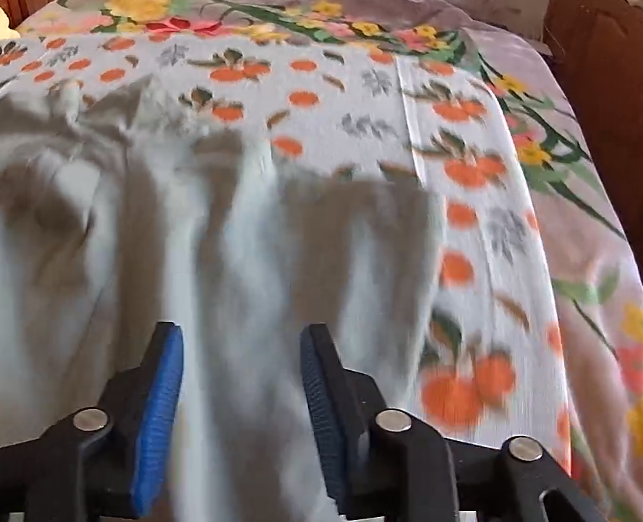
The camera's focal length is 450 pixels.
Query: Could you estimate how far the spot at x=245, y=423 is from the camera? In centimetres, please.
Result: 13.5
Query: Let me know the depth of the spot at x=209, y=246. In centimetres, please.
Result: 17.3
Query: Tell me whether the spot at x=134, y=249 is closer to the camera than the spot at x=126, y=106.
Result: Yes
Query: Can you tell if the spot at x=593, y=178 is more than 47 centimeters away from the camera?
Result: Yes
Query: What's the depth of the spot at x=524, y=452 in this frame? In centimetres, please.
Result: 7.2
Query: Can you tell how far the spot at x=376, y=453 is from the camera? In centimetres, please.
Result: 7.8
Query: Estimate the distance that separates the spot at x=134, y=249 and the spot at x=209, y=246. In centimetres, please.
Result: 3.1
